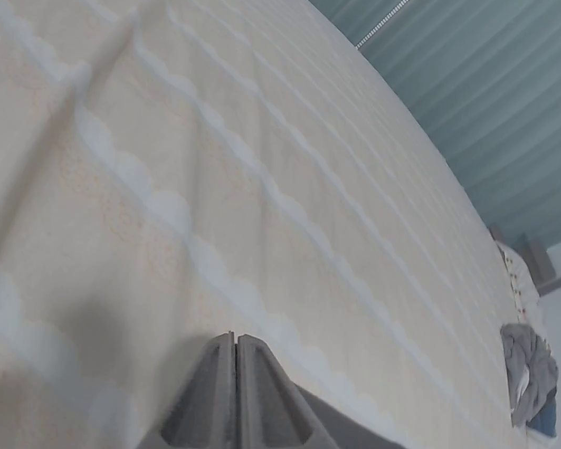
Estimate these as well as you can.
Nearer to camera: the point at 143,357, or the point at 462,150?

That's the point at 143,357.

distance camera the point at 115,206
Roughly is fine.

Somewhere near 4 inches.

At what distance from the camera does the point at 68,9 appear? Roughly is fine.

5 inches or so.

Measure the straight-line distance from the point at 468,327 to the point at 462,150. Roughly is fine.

That's roughly 52 inches.

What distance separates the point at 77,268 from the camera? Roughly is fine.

Close to 3 inches.

